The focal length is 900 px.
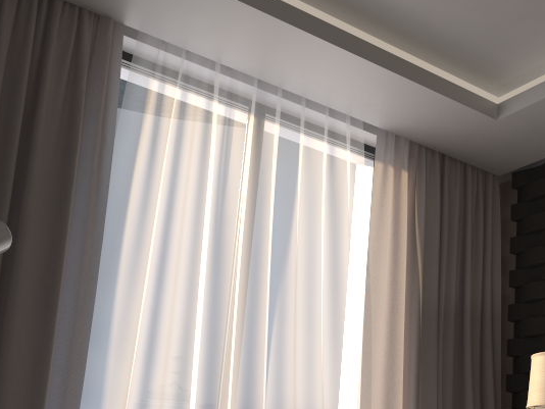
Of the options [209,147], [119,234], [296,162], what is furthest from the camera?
[296,162]

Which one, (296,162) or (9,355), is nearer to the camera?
(9,355)

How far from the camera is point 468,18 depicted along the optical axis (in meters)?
3.97

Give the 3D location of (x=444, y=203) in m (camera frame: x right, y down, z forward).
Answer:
(0.97, -0.01, 4.99)

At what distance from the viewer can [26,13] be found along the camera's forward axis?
380 cm

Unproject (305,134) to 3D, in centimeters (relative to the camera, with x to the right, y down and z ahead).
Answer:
(17, -36, 459)

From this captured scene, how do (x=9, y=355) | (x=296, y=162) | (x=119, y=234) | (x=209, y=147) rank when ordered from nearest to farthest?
1. (x=9, y=355)
2. (x=119, y=234)
3. (x=209, y=147)
4. (x=296, y=162)

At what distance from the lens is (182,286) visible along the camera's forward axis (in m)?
3.98

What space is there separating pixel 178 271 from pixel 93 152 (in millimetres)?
623

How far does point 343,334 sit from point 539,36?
1706mm

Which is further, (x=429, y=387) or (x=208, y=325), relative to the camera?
(x=429, y=387)

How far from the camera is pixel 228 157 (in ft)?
13.8

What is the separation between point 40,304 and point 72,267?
0.21 metres

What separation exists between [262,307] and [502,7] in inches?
67.4

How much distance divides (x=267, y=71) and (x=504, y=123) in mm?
1258

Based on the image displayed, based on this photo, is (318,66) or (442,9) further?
(318,66)

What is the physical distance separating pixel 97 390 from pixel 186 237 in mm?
775

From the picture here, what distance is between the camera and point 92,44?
396 cm

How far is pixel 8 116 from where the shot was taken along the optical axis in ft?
12.0

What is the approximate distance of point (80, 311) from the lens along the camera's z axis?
3.60 m

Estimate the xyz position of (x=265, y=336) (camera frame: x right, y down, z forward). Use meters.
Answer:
(-0.03, 0.60, 4.13)

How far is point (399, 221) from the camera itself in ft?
15.6

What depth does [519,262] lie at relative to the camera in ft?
16.5
